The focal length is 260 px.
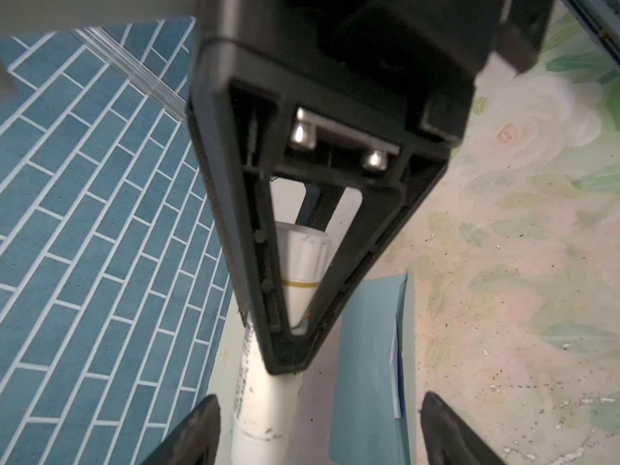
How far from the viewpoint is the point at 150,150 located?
2.052ft

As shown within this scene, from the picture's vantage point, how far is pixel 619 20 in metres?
0.333

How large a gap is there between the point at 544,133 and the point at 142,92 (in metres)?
0.784

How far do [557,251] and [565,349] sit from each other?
9.1 cm

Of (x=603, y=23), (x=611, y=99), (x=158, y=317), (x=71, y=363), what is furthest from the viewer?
(x=158, y=317)

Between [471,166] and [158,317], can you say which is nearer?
[471,166]

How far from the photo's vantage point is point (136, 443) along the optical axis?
1.471 ft

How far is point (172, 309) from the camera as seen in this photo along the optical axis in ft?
1.832

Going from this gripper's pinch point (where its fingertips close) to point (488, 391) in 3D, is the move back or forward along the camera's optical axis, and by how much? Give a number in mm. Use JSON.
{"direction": "forward", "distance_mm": 149}

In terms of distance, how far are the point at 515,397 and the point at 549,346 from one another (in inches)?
2.13

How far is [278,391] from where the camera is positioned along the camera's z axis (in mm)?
87

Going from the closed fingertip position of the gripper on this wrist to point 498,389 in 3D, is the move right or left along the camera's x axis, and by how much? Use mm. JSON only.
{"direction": "right", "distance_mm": 180}

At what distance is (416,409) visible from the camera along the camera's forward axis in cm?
27.0

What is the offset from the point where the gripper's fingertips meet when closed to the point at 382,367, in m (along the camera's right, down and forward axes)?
(0.090, 0.103, 0.227)

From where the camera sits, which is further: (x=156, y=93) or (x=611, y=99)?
(x=156, y=93)

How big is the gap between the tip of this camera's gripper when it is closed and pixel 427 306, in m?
0.272

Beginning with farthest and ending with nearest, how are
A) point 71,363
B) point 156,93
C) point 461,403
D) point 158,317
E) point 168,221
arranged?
point 156,93, point 168,221, point 158,317, point 71,363, point 461,403

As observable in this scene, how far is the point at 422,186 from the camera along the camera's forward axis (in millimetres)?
81

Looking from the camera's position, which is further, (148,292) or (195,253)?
(195,253)

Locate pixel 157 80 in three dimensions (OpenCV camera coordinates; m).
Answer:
(-0.356, -0.330, 0.653)

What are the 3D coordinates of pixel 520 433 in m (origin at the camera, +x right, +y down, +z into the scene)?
(0.186, 0.165, 0.210)

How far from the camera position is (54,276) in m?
0.440

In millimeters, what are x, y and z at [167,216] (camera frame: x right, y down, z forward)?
(-324, -32, 611)

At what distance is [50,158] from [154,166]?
171 millimetres

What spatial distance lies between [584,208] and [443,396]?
232 mm

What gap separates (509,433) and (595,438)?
0.057 meters

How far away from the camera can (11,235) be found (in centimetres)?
41.9
